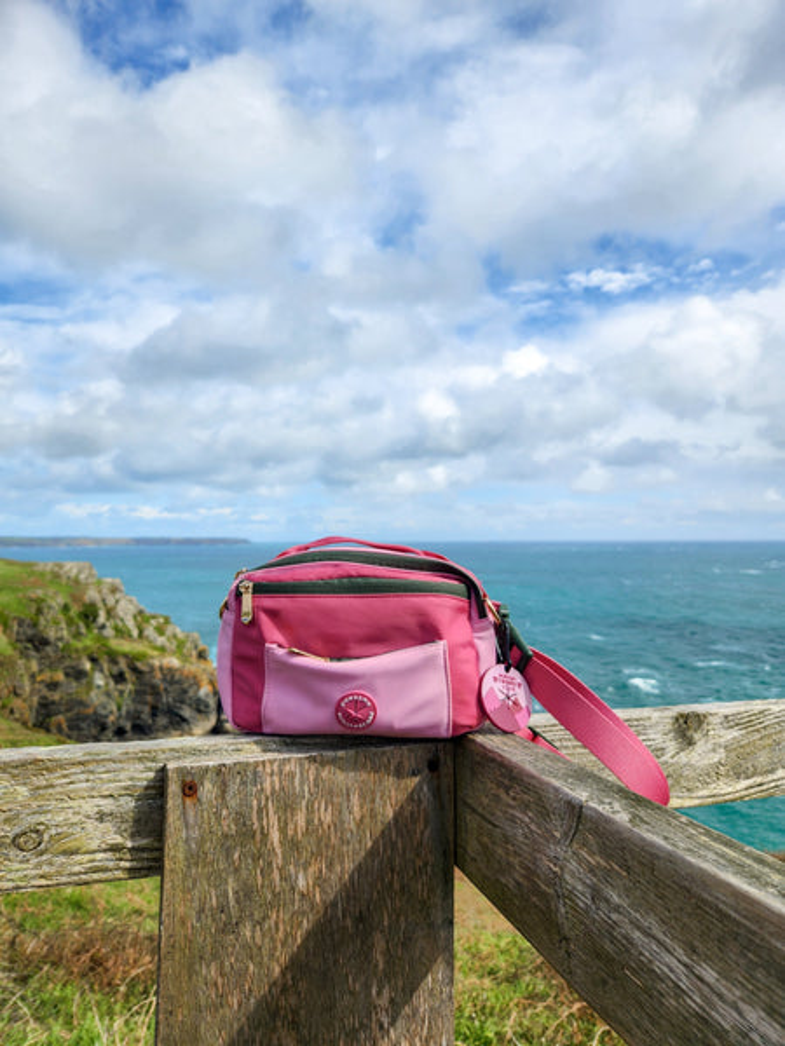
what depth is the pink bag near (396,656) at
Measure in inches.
27.1 in

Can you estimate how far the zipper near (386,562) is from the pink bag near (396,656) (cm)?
8.2 cm

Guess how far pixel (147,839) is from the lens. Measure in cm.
65.4 cm

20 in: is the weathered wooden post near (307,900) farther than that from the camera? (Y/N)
Y

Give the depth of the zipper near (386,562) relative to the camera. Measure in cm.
72.9 cm

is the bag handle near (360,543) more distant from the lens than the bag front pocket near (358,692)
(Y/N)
Y

